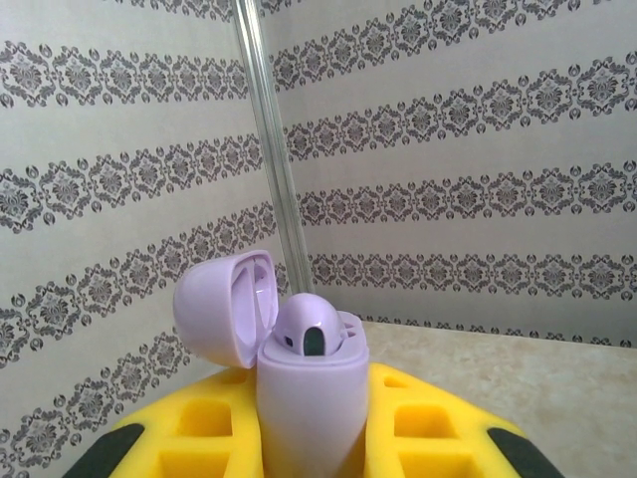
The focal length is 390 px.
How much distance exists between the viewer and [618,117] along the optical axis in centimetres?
50.0

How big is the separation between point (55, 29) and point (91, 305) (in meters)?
0.341

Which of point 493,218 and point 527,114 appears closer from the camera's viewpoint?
point 527,114

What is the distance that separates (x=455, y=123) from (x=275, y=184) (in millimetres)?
360

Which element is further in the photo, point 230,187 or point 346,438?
point 230,187

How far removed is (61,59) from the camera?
1.555ft

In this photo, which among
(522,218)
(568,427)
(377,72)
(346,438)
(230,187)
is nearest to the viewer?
(346,438)

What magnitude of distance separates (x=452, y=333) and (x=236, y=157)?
0.483m

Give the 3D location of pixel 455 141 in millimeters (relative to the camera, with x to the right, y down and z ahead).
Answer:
(226, -158, 616)

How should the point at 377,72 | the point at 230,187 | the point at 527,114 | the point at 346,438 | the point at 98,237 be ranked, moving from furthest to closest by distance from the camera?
1. the point at 230,187
2. the point at 377,72
3. the point at 527,114
4. the point at 98,237
5. the point at 346,438

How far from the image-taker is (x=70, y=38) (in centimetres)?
48.3

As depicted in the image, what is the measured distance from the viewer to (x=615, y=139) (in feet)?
1.668

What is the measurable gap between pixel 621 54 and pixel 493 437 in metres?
0.609

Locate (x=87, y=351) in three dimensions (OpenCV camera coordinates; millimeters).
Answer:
(-286, 139, 495)

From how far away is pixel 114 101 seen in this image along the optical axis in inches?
20.87

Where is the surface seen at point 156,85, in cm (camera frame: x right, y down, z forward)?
(-23.3, -23.6, 58.4)

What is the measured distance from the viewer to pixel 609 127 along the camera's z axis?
509 mm

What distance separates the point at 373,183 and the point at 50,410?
57.9 cm

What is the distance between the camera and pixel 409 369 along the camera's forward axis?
559 millimetres

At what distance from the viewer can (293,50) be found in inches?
27.94

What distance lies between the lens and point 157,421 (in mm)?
67

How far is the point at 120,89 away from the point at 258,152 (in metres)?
0.286

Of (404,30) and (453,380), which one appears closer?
(453,380)
